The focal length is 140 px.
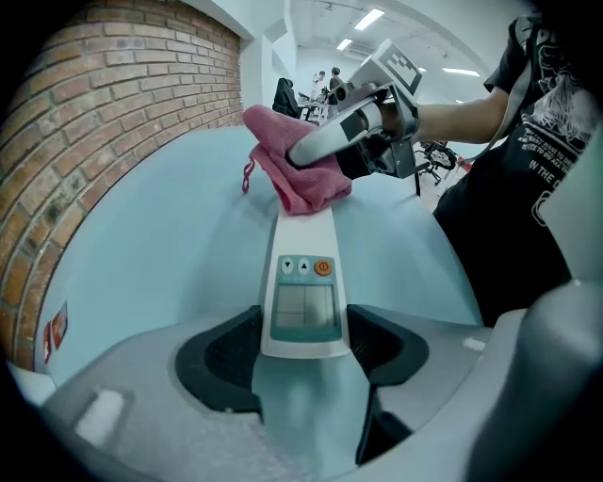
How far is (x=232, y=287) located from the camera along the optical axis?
0.10 metres

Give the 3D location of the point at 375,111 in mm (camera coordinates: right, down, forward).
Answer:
(68, -122, 104)

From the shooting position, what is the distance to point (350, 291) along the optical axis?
11.2 centimetres

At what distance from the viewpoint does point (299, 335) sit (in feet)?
0.24

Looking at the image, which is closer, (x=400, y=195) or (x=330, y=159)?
(x=330, y=159)

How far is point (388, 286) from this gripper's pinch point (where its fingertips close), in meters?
0.07

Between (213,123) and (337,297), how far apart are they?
1.08m

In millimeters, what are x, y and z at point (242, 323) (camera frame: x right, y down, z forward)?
(-32, 45, 63)

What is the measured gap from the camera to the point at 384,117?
10.8 centimetres

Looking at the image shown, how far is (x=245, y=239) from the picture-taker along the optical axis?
0.444ft

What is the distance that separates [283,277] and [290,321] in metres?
0.03

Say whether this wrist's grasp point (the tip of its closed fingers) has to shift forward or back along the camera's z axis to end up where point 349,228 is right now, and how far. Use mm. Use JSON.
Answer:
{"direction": "forward", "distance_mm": 46}

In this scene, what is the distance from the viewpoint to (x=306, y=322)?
8.0cm

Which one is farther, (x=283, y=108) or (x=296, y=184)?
(x=283, y=108)

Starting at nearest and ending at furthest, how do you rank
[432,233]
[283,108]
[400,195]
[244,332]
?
[244,332], [432,233], [400,195], [283,108]

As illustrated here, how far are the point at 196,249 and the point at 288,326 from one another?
11.5cm

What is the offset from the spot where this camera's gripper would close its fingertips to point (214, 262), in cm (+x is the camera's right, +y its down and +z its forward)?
(-9.1, -3.0, 0.6)

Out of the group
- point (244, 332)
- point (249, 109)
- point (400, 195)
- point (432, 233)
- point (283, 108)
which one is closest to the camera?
point (244, 332)

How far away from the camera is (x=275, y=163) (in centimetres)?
12.5

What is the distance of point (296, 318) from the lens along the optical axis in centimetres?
8.2

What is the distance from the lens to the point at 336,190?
0.14 meters

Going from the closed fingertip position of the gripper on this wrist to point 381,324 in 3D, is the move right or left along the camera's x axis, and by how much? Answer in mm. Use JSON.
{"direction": "right", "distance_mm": 29}

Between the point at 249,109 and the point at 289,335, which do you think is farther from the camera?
the point at 249,109

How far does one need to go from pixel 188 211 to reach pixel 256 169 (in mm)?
126

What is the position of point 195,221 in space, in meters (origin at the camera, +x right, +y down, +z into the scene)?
(-0.130, -0.017, 0.143)

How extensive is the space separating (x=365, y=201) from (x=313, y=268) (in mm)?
140

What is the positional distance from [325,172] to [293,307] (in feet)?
0.39
